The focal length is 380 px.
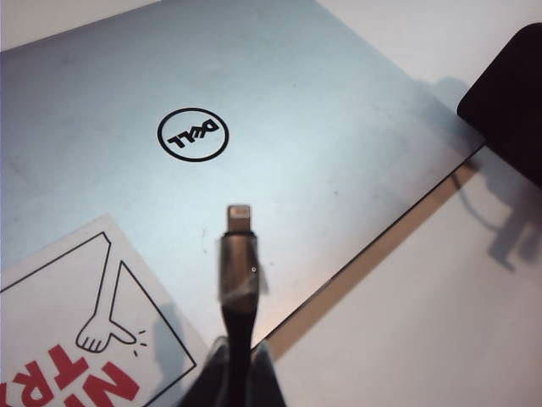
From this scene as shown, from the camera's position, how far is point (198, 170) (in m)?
0.213

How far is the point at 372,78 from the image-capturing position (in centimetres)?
27.8

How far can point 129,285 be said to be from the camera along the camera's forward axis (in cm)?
17.5

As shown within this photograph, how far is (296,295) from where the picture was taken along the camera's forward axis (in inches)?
7.34

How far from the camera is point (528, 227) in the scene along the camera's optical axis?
0.838 ft

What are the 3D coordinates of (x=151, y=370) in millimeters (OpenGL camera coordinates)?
(-52, -68, -159)

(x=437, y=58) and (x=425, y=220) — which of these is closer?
(x=425, y=220)

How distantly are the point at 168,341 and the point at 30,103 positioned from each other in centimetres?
15.6

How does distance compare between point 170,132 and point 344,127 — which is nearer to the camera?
point 170,132

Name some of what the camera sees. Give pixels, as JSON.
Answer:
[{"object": "charging cable", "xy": [239, 281]}]

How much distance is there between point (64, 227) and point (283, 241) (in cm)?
10.5

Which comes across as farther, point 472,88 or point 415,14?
point 415,14

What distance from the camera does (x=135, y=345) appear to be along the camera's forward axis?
16.2 cm

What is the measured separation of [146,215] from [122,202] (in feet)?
0.048

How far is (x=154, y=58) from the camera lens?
252 mm

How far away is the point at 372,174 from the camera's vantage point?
23.3 centimetres

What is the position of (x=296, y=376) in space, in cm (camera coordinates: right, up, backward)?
(0.9, -8.2, -18.4)

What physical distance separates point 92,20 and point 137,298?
22.4 centimetres
